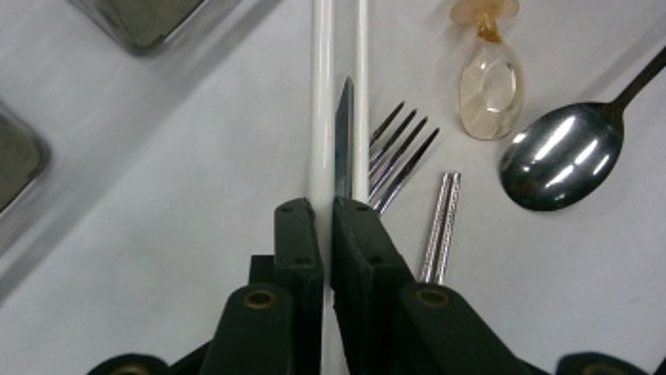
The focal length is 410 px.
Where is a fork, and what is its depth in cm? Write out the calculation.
Pixel: (389, 179)
Opposite edges: (370, 144), (411, 171)
Size in pixels = sqrt((411 - 370)^2 + (171 - 144)^2) = 49 px
Real size ≈ 2.1 cm
Distance = focal length * real size / size in pixels = 410 * 2.1 / 49 = 17.6 cm
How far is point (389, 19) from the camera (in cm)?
18.3
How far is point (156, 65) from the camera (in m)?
0.176
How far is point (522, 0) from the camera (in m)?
0.188
